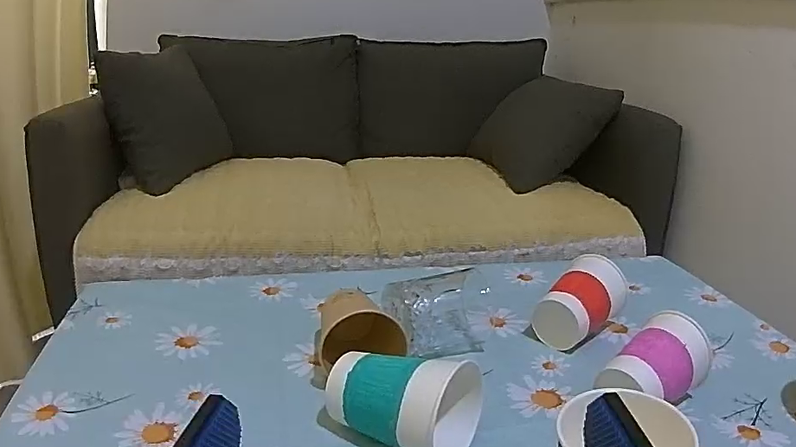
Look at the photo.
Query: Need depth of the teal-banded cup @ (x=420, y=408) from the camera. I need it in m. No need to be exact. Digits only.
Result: 0.32
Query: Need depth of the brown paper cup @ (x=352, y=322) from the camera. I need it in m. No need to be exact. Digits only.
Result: 0.41
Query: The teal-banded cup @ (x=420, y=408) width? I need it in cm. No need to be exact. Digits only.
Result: 6
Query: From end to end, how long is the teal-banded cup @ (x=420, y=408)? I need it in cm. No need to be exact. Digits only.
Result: 11
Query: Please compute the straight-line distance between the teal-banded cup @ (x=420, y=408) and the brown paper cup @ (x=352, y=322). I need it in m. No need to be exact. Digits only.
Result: 0.12
